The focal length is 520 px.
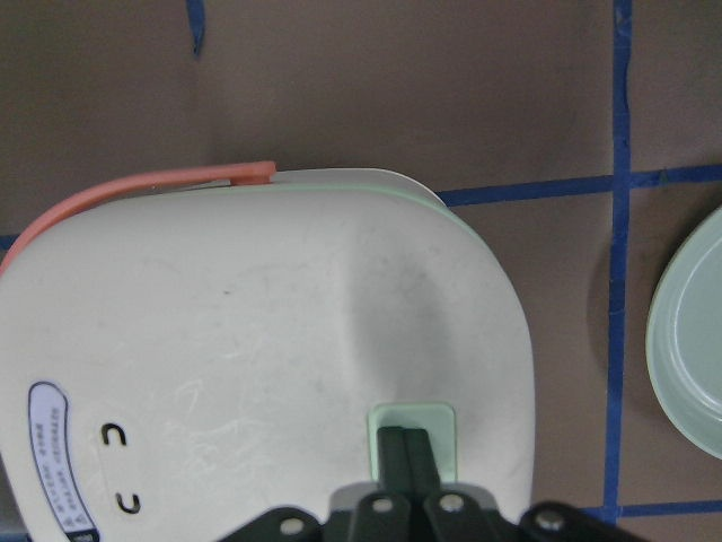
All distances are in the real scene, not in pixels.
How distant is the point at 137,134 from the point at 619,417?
0.369m

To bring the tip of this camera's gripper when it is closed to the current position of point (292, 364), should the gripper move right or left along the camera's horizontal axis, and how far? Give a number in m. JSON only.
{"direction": "left", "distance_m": 0.033}

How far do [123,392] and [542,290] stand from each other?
0.260m

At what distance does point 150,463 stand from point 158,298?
54 millimetres

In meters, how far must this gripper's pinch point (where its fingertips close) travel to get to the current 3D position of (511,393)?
0.040

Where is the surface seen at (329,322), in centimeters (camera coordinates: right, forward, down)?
(-1.1, 15.1, 1.6)

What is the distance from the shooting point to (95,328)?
15.4 cm

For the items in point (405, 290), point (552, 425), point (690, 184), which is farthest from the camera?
point (552, 425)

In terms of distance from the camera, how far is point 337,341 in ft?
0.500

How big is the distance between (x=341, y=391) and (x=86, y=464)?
8.6cm

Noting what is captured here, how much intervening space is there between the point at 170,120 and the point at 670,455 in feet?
1.325

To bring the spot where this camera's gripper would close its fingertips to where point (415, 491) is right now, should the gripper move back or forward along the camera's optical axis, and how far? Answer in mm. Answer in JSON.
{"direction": "back", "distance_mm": 33}

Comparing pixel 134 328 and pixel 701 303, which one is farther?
pixel 701 303

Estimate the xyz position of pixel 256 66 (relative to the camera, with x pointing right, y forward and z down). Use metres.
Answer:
(-0.066, 0.310, -0.120)

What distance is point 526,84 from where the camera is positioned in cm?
30.4

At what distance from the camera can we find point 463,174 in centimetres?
32.0

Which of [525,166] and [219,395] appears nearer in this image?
[219,395]

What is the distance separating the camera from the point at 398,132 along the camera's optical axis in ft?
1.036

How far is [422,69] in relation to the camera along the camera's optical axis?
305 mm

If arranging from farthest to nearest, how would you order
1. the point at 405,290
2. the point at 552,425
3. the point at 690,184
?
1. the point at 552,425
2. the point at 690,184
3. the point at 405,290

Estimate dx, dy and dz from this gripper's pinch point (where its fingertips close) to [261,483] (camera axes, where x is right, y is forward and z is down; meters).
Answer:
(-0.044, 0.004, 0.008)

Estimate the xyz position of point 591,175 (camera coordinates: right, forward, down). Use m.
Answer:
(0.136, 0.316, -0.056)

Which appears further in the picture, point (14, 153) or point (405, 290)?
point (14, 153)

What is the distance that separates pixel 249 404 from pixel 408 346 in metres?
0.051

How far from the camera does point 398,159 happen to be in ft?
1.051

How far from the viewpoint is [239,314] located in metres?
0.152

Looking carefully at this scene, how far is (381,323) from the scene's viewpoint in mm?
151
